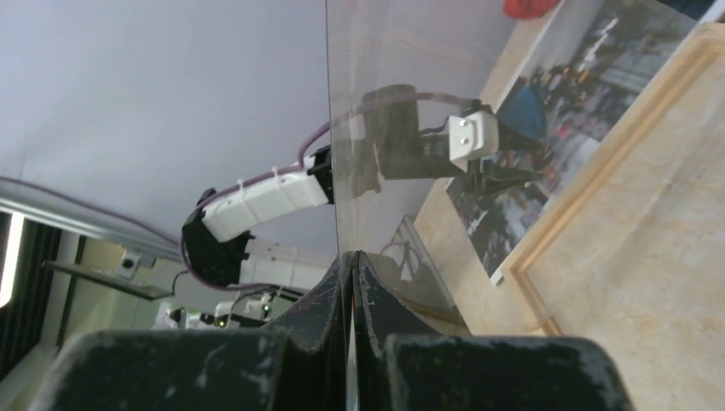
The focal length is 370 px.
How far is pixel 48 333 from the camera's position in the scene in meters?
2.67

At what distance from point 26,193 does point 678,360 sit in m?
1.16

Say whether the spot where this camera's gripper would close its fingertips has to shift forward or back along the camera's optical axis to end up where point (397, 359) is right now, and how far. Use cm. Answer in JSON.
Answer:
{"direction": "back", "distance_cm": 11.6}

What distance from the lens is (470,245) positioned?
0.62 meters

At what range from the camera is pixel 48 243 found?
7.875 feet

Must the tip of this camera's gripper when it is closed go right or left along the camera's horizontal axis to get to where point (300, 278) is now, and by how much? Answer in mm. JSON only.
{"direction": "left", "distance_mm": 95}

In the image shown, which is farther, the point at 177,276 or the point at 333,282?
the point at 177,276

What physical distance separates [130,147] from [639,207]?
0.92 meters

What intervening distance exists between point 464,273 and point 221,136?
1.931 ft

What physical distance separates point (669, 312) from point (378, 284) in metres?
0.34

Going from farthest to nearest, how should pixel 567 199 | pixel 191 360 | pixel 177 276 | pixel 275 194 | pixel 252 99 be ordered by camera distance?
pixel 177 276 > pixel 252 99 > pixel 275 194 > pixel 567 199 > pixel 191 360

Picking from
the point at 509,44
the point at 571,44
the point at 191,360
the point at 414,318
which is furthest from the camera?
the point at 509,44

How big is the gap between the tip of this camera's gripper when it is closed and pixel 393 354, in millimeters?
116

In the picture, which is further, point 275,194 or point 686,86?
point 275,194

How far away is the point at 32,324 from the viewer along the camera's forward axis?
8.410ft

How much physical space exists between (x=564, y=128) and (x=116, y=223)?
0.95m

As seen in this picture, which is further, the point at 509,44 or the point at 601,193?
the point at 509,44

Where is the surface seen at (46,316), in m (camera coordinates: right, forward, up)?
(-2.282, 2.635, -0.781)

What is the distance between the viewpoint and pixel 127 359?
0.03 metres

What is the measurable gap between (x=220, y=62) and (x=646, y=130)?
737mm

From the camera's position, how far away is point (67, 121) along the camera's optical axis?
77.6 cm

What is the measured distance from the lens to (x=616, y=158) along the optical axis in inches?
16.04

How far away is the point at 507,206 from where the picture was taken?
559 millimetres

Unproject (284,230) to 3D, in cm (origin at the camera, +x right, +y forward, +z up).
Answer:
(-19.7, 92.8, -5.7)

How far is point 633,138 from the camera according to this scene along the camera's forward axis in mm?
396

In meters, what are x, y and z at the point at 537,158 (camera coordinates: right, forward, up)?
(0.253, 0.533, 0.071)

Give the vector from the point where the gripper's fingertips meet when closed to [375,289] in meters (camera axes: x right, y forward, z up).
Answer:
(0.008, -0.048, -0.002)
